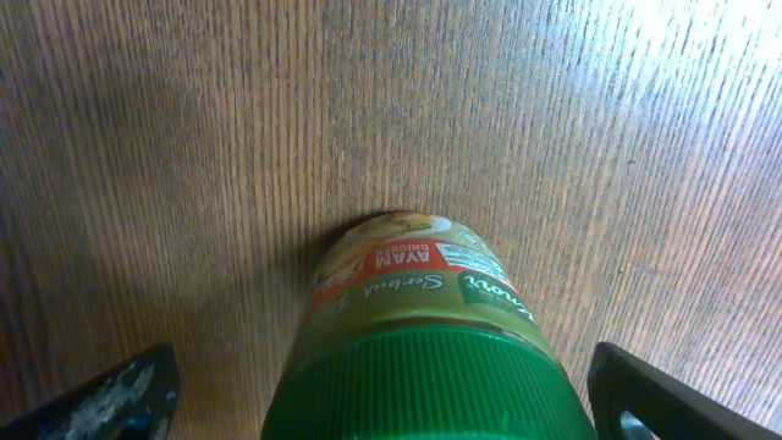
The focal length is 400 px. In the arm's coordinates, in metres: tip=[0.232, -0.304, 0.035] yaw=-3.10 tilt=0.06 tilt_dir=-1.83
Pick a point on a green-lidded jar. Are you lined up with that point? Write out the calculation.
Green-lidded jar: at (416, 275)
Going straight down, the gripper lands at: (385, 271)
Offset right in the image ≈ 0.007 m
Offset up in the image ≈ 0.025 m
Image right, in the arm's axes = (cos(yaw), sin(yaw)) = (cos(-3.10), sin(-3.10)) = (-0.999, -0.042)
Image up, in the arm's axes = (-sin(yaw), cos(yaw)) = (0.042, -0.999)
Move = offset right × image right + offset up × image up = 0.007 × (-0.999, -0.042) + 0.025 × (0.042, -0.999) = (-0.006, -0.025) m
Goal = tip + move = (0.232, -0.304) + (-0.006, -0.025) = (0.226, -0.329) m
Length of the move = √((-0.006)² + (-0.025)²) = 0.026 m
Lined up (within 0.02 m)? 0.026 ≥ 0.02, so no
